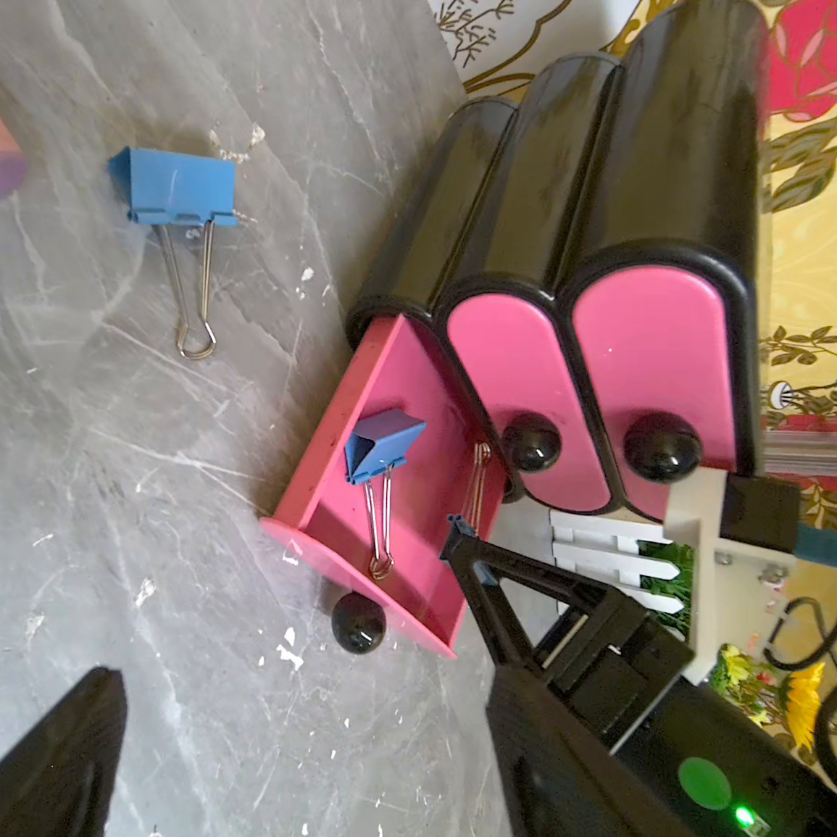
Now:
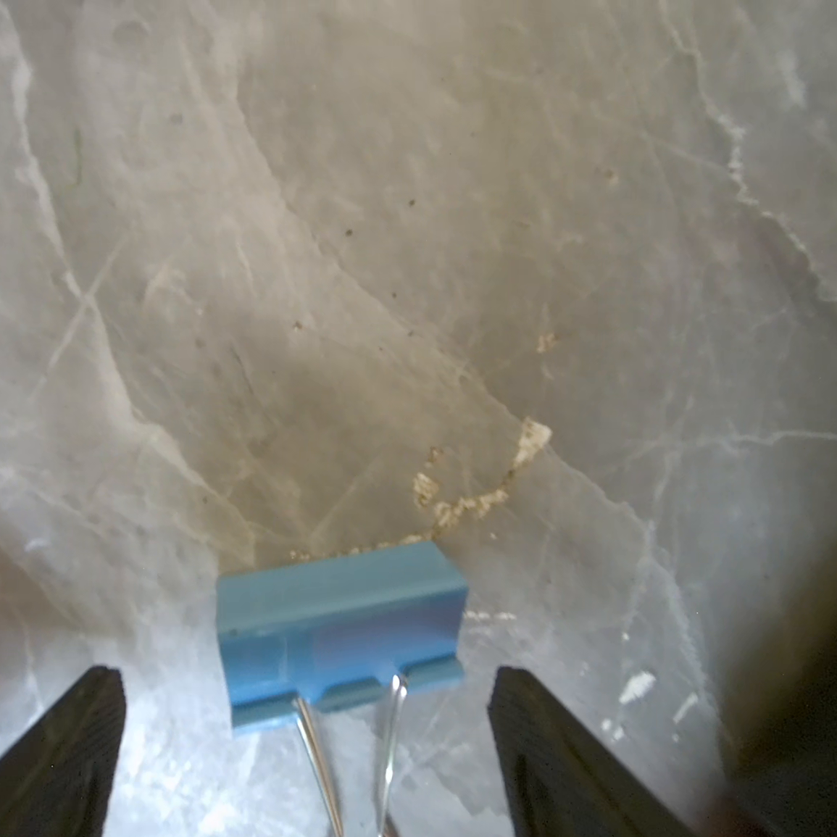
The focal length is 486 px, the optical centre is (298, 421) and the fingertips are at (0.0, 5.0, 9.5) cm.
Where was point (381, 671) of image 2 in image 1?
[202, 214]
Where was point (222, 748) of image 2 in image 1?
[124, 249]
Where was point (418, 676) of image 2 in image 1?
[219, 220]
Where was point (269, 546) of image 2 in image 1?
[142, 139]
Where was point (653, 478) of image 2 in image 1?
[305, 173]
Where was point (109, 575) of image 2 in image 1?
[54, 120]
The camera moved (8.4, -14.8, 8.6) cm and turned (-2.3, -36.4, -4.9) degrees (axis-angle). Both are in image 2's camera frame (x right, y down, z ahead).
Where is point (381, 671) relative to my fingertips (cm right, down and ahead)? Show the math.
Same point in image 1: (202, 214)
Lens distortion: small, but non-square pixels can throw off triangulation
Estimated depth ≈ 10.1 cm
Right of the camera ≈ 1.7 cm
Down from the camera ≈ 4.9 cm
Offset = (right, down, depth) - fingertips = (1.7, 4.9, 10.1) - (0.0, 5.0, 9.5) = (1.7, -0.1, 0.6) cm
Would closing now pinch that exact spot? maybe
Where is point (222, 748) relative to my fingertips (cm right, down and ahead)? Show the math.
Same point in image 1: (124, 249)
Lens distortion: small
With the camera's turn undone = (124, 249) rotated by (2.3, 36.4, 4.9) degrees = (460, 227)
Disparity in y = 227 - 748 = -521 px
Pixels from centre = 227 - 421 = -194 px
Depth = (focal length * move down - pixels from centre * move ahead) / disparity = (486 * (-14.8) - (-194) * 8.6) / (-521) = (-7192.8 - (-1668.4)) / (-521) = -5524.4 / (-521) = 10.6 cm
Right of the camera ≈ -1.7 cm
Down from the camera ≈ 6.7 cm
Offset = (right, down, depth) - fingertips = (-1.7, 6.7, 10.6) - (0.0, 5.0, 9.5) = (-1.7, 1.7, 1.1) cm
Would closing now pinch that exact spot? no
